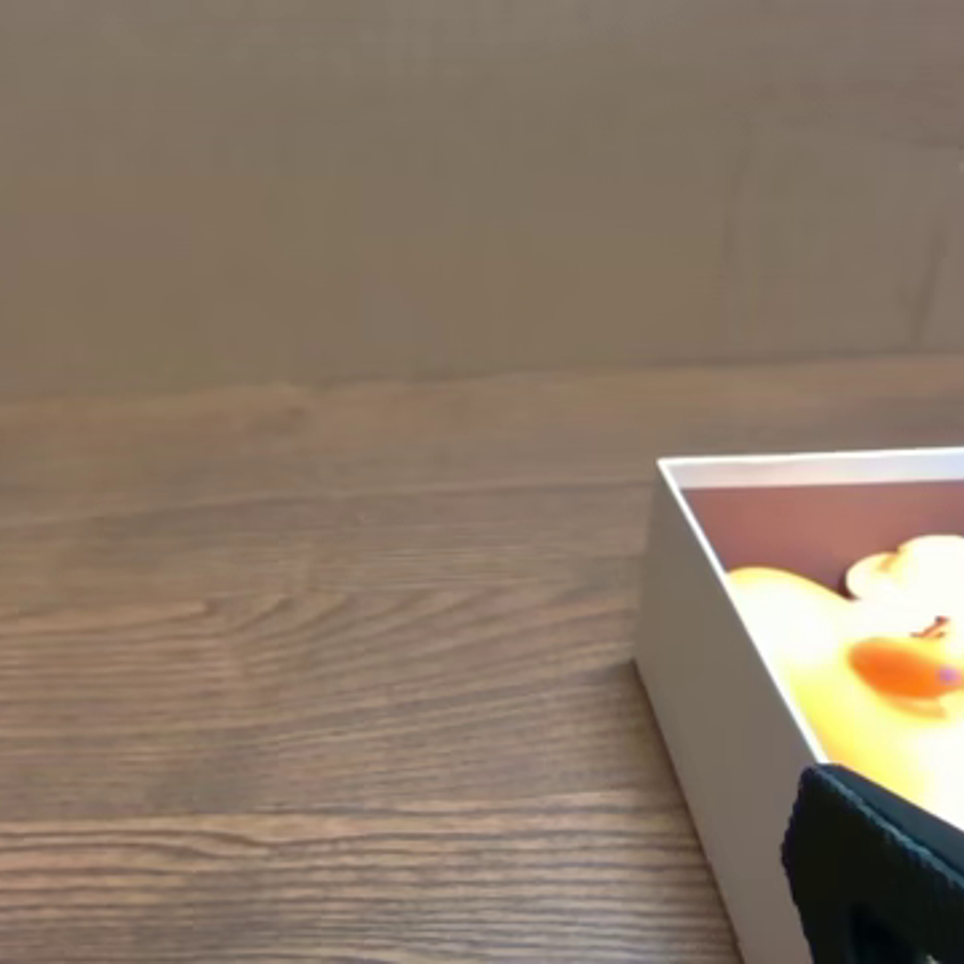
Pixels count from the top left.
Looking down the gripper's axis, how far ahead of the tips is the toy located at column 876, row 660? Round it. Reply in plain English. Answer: Roughly 13 cm.
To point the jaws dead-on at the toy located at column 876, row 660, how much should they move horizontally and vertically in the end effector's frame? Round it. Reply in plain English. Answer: It's 15 cm to the right and 8 cm down.
